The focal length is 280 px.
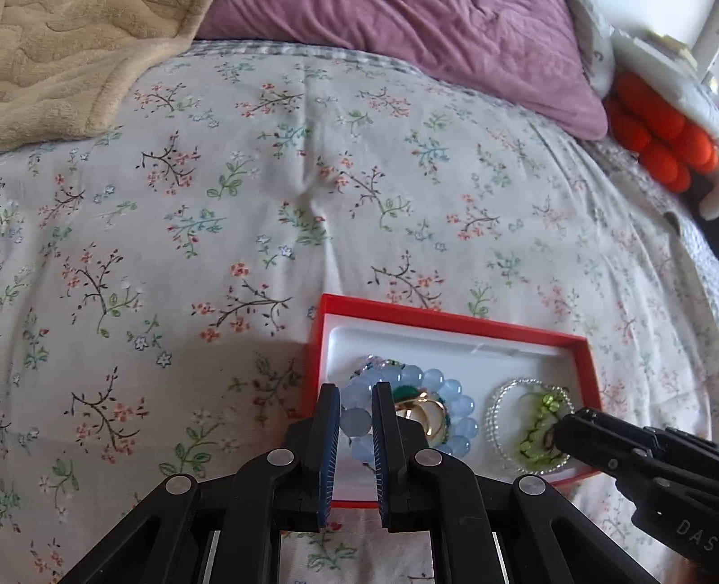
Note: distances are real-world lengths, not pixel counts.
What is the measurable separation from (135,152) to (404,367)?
27.4 cm

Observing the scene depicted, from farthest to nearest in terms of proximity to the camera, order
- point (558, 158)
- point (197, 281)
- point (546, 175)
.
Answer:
point (558, 158)
point (546, 175)
point (197, 281)

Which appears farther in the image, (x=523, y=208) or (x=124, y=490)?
(x=523, y=208)

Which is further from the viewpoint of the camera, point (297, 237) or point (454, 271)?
point (454, 271)

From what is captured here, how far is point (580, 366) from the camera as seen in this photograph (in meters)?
0.187

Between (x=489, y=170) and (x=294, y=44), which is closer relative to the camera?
(x=489, y=170)

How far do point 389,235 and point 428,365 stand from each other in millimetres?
119

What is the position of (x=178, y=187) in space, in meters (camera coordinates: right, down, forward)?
(-0.147, -0.093, 0.227)

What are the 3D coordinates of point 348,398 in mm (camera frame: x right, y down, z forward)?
(-4, 38, 126)

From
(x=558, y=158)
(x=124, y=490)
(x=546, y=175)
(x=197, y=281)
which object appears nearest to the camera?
(x=124, y=490)

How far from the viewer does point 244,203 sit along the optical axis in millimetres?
234

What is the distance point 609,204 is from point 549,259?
202 mm

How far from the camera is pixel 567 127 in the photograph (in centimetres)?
50.6

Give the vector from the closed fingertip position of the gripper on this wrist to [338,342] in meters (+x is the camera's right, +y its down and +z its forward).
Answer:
(-0.010, -0.015, 0.028)

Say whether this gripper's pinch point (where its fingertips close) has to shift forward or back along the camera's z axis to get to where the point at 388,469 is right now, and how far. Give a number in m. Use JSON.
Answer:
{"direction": "back", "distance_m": 0.056}

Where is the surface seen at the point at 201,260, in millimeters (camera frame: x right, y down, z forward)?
(-103, -27, 196)

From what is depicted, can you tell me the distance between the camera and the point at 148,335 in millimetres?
165

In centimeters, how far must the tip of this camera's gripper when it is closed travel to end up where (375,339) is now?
3.8

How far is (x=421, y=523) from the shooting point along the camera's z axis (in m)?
0.065

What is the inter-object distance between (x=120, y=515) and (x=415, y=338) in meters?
0.190

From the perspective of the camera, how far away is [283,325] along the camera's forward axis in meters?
0.193

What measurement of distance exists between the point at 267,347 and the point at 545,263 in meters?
0.263

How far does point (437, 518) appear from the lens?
0.064 meters

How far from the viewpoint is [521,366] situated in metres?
0.183

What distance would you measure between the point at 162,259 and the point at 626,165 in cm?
79.4

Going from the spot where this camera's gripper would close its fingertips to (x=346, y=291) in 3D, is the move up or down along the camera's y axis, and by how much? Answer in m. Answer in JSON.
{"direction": "up", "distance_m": 0.041}

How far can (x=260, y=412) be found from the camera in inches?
6.46
